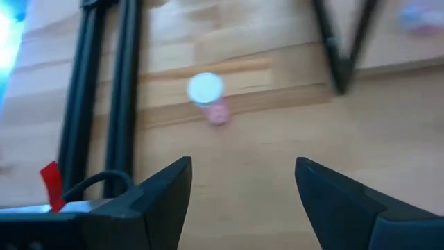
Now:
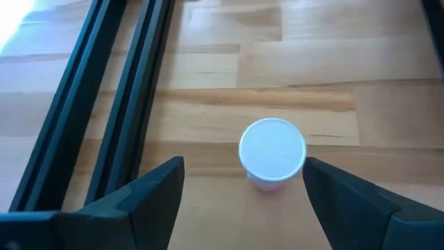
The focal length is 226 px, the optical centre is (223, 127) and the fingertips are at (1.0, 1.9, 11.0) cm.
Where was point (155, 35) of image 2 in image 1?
[132, 36]
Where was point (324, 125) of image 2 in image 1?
[252, 80]
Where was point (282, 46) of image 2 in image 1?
[222, 33]
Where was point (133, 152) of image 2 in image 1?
[131, 117]
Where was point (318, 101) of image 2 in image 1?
[247, 65]
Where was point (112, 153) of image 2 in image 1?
[117, 121]
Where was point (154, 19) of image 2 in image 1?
[130, 25]
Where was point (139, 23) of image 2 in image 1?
[120, 29]
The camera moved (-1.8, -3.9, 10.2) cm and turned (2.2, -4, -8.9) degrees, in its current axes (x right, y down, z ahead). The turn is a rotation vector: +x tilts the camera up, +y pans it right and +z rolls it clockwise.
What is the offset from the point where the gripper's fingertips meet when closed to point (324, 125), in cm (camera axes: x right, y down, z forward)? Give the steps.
Match in image 1: (252, 80)
Lens distortion: small
With the camera's turn undone = (252, 80) rotated by (-2.2, 4, 8.9) degrees = (274, 95)
Shift in x = 274 - 324 = -50 px
Pixels from centre = 274 - 223 = 51 px
Depth = (focal length × move right - pixels from centre × move ahead) / shift = (226 × (-1.8) - 51 × 10.2) / (-50) = (-406.8 - 520.2) / (-50) = -927 / (-50) = 18.5 cm
Right of the camera = (x - centre x) × depth / focal length = (324 - 223) × 18.5 / 226 = 8.3 cm
Down from the camera = (y - centre y) × depth / focal length = (125 - 127) × 18.5 / 226 = -0.2 cm
From the fingertips = (right, down, depth) - fingertips = (8.3, -0.2, 18.5) - (1.0, 1.9, 11.0) = (7.3, -2.1, 7.5) cm
If I closed now, would that point be between the fingertips? no
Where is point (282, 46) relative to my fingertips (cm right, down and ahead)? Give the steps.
Match in image 1: (222, 33)
Lens distortion: small
With the camera's turn undone = (222, 33) rotated by (-2.2, 4, 8.9) degrees = (251, 45)
Shift in x = 251 - 282 = -31 px
Pixels from centre = 251 - 223 = 28 px
Depth = (focal length × move right - pixels from centre × move ahead) / shift = (226 × (-1.8) - 28 × 10.2) / (-31) = (-406.8 - 285.6) / (-31) = -692.4 / (-31) = 22.3 cm
Right of the camera = (x - centre x) × depth / focal length = (282 - 223) × 22.3 / 226 = 5.8 cm
Down from the camera = (y - centre y) × depth / focal length = (46 - 127) × 22.3 / 226 = -8.0 cm
From the fingertips = (right, down, depth) - fingertips = (5.8, -8.0, 22.3) - (1.0, 1.9, 11.0) = (4.8, -9.9, 11.3) cm
If I closed now, would that point be between the fingertips? no
